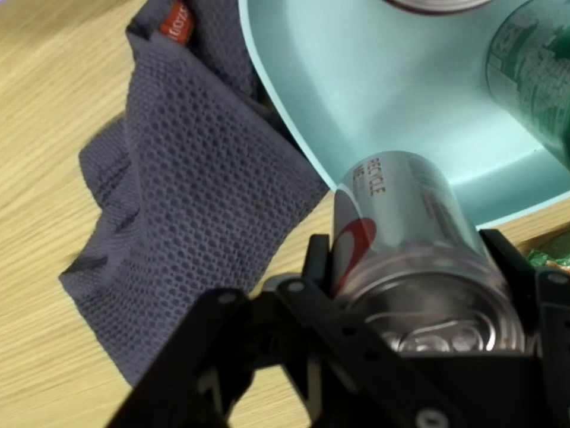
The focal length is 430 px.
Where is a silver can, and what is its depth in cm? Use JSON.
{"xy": [418, 280], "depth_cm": 11.9}
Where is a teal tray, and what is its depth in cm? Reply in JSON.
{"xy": [371, 69], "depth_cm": 21.9}
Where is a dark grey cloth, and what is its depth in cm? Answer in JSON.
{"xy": [205, 186], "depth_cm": 21.4}
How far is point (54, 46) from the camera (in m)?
0.23
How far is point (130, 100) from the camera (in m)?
0.21
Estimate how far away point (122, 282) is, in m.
0.25
